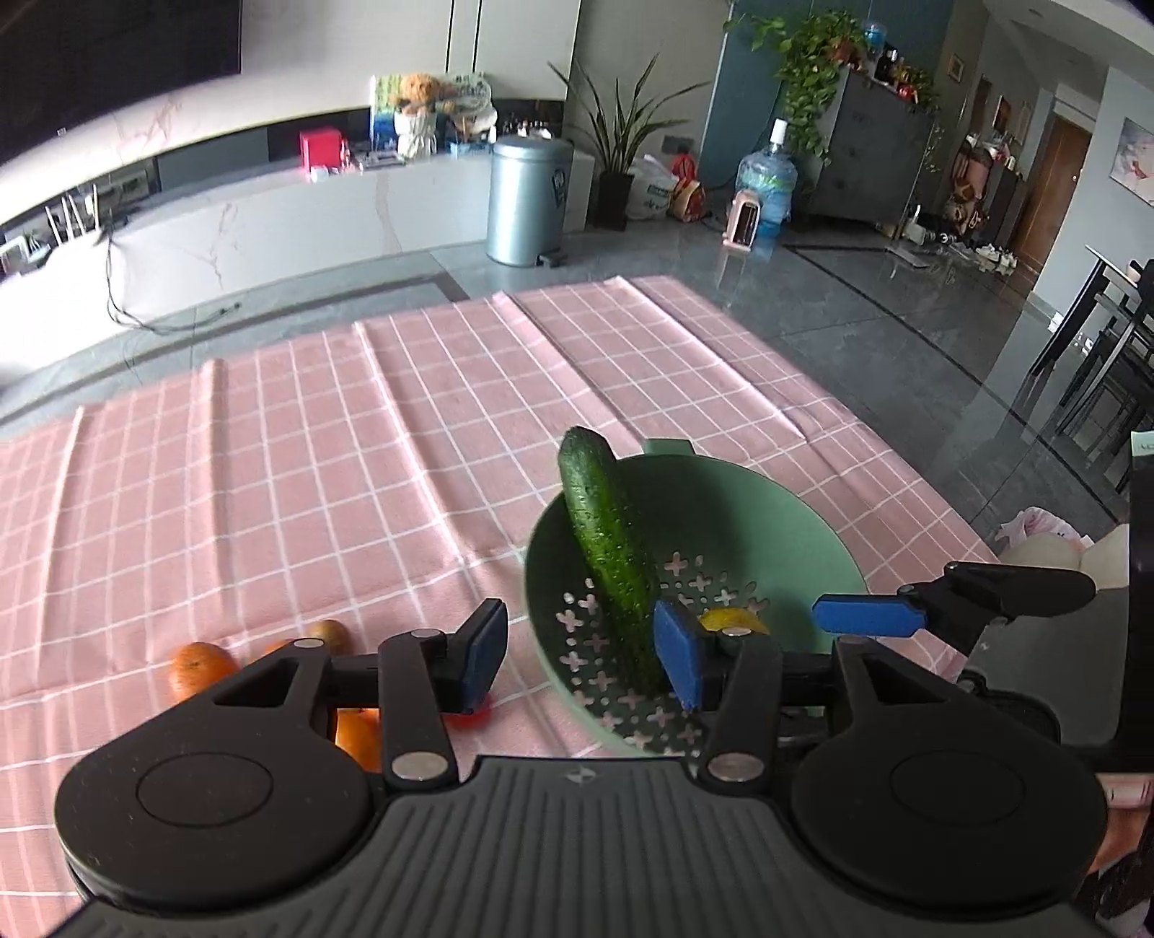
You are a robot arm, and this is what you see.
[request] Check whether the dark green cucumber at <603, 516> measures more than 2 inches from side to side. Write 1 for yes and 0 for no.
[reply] 0
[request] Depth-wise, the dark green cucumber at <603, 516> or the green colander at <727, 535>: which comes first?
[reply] The dark green cucumber.
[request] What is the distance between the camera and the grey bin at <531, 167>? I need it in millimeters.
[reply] 1390 millimeters.
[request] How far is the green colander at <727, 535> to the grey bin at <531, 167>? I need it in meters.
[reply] 1.433 meters.
